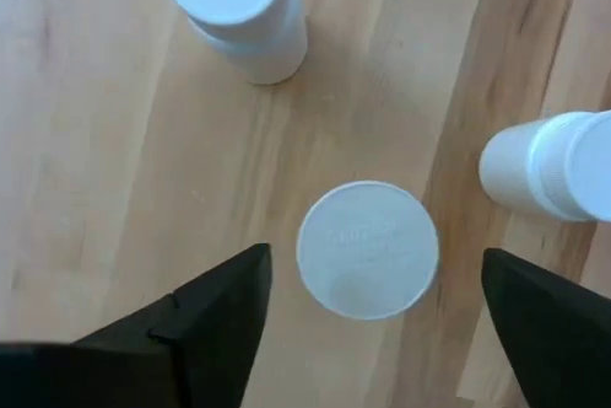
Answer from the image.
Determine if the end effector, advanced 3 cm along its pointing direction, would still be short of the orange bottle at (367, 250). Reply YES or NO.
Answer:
NO.
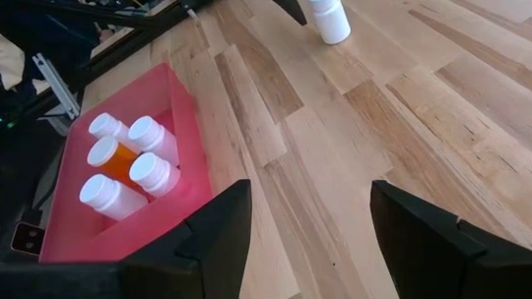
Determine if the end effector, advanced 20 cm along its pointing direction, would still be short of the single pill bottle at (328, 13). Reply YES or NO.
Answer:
YES.
